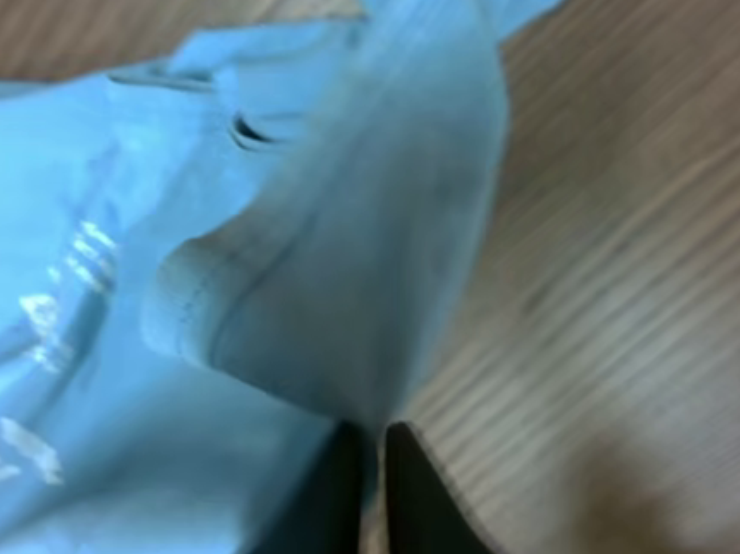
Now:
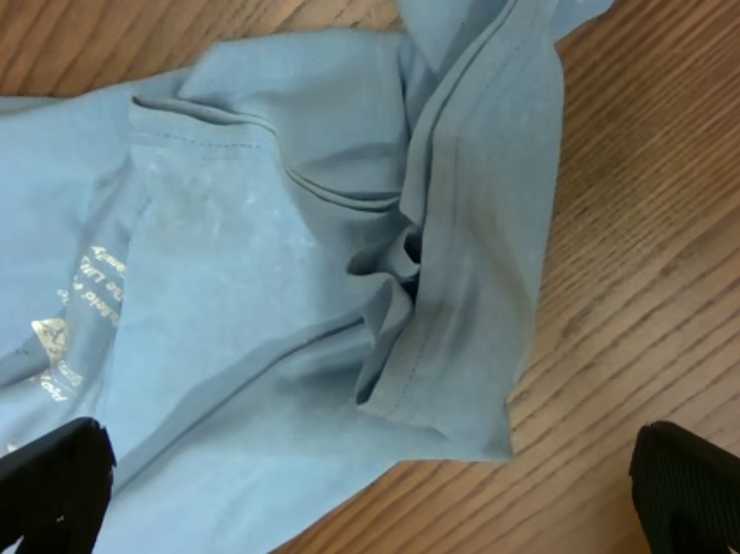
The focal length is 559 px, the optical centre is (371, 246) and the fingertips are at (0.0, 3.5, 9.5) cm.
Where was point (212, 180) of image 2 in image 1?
[184, 148]
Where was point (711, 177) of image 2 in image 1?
[656, 160]
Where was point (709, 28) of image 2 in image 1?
[651, 22]
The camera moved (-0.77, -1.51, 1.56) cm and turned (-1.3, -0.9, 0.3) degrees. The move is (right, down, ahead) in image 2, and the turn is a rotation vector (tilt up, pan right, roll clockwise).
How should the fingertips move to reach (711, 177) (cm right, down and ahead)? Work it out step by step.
In image 1: (656, 160)
Lens distortion: small
Corrected for the turn = (656, 160) rotated by (1.3, 0.9, -0.3) degrees = (668, 145)
Parallax in x = 668 - 711 = -43 px
Pixels from centre = 668 - 371 = 297 px
Depth = (focal length * move right - pixels from centre * move ahead) / parallax = (559 * (-0.77) - 297 * 1.56) / (-43) = (-430.43 - 463.32) / (-43) = -893.75 / (-43) = 20.8 cm
Right of the camera ≈ 12.8 cm
Down from the camera ≈ -2.6 cm
Offset = (right, down, depth) - fingertips = (12.8, -2.6, 20.8) - (0.0, 3.5, 9.5) = (12.8, -6.1, 11.3) cm
Would closing now pinch that exact spot? no
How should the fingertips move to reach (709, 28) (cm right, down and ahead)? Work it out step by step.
In image 1: (651, 22)
Lens distortion: small
Corrected for the turn = (651, 22) rotated by (1.3, 0.9, -0.3) degrees = (664, 4)
Parallax in x = 664 - 709 = -45 px
Pixels from centre = 664 - 371 = 293 px
Depth = (focal length * move right - pixels from centre * move ahead) / parallax = (559 * (-0.77) - 293 * 1.56) / (-45) = (-430.43 - 457.08) / (-45) = -887.51 / (-45) = 19.7 cm
Right of the camera ≈ 12.1 cm
Down from the camera ≈ -7.8 cm
Offset = (right, down, depth) - fingertips = (12.1, -7.8, 19.7) - (0.0, 3.5, 9.5) = (12.1, -11.3, 10.2) cm
Would closing now pinch that exact spot? no
